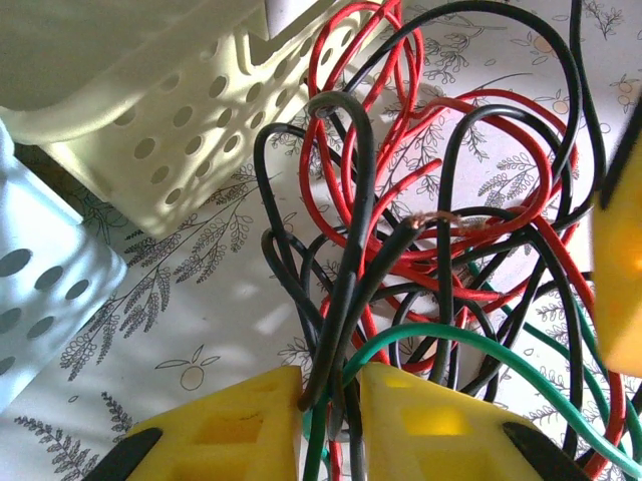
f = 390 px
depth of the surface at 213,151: 14.0 cm.
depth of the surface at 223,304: 14.9 cm.
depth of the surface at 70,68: 18.2 cm.
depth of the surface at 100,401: 13.5 cm.
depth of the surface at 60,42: 18.8 cm.
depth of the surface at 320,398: 8.2 cm.
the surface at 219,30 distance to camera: 9.0 cm.
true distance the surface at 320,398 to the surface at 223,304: 7.7 cm.
